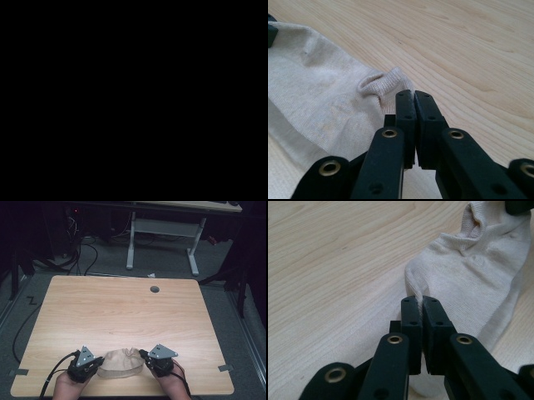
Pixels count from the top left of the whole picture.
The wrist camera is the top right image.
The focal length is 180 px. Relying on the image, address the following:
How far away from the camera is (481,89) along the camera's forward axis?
0.702 feet

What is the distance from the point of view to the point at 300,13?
0.282 m

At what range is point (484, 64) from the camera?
244 mm

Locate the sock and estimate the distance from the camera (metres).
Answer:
[312, 99], 0.151 metres

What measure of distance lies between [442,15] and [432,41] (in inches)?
3.37

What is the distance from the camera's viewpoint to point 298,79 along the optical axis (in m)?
0.156

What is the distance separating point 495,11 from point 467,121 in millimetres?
273

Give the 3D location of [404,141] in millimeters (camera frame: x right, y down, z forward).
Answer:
(1, 16, 67)

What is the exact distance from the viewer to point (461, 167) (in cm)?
5.4

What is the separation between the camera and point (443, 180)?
70mm

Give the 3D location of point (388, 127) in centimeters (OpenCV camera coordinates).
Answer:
(-0.5, 1.1, 7.3)

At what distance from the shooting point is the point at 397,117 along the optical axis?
0.250 feet

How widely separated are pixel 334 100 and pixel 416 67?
118 mm

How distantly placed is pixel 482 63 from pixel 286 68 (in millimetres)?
230

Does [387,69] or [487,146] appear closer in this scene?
[487,146]

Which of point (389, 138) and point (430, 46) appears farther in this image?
point (430, 46)

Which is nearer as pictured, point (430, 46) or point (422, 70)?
point (422, 70)

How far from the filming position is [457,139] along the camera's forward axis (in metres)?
0.066
